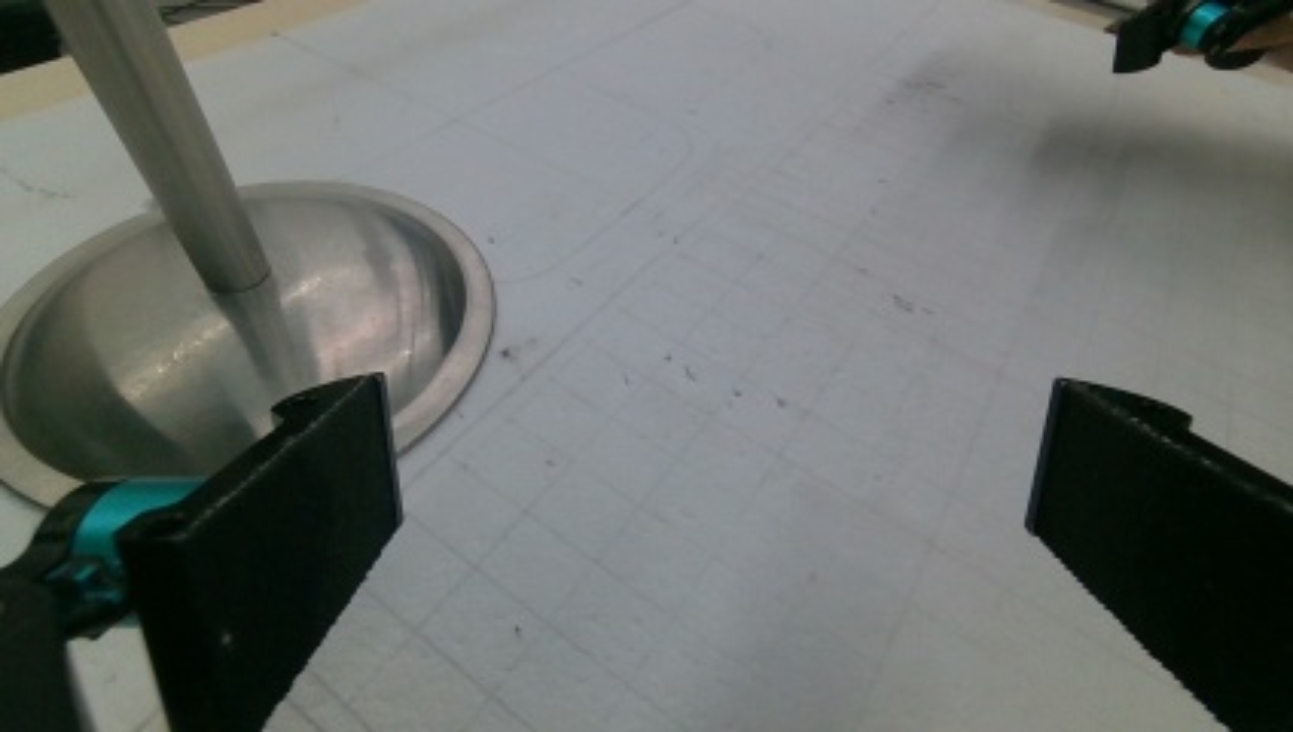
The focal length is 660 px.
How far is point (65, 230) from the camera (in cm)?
22.9
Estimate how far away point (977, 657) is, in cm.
16.2
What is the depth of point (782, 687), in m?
0.15
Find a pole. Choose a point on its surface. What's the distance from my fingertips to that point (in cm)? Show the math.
Where the fingertips would meet: at (703, 410), depth ≈ 11.4 cm
Pole: at (163, 138), depth ≈ 15.8 cm
Ahead = object depth - fingertip depth = 15.8 - 11.4 = 4.4 cm
Right of the fingertips ≈ -12.6 cm
Down from the fingertips ≈ -6.2 cm
Total distance = √(ahead² + right² + down²) = √(4.4² + (-12.6)² + (-6.2)²) = 14.7 cm
